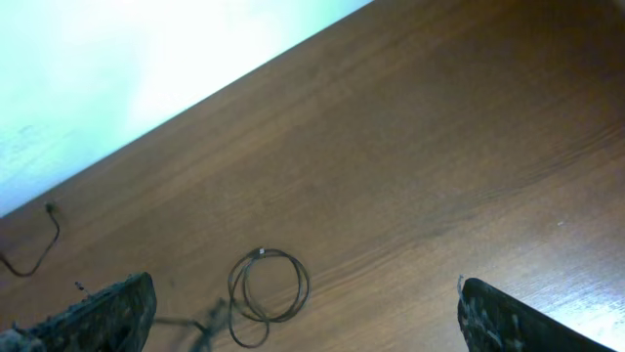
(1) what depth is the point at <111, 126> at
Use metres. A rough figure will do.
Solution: Approximately 0.57 m.
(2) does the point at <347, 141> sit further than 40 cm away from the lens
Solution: yes
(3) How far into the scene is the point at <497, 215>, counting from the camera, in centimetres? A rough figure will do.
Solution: 46 cm, roughly.
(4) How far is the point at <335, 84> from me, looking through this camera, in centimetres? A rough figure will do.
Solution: Roughly 57 cm from the viewpoint.
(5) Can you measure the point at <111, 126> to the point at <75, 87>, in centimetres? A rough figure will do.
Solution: I get 11 cm.
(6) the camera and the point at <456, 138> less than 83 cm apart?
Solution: yes
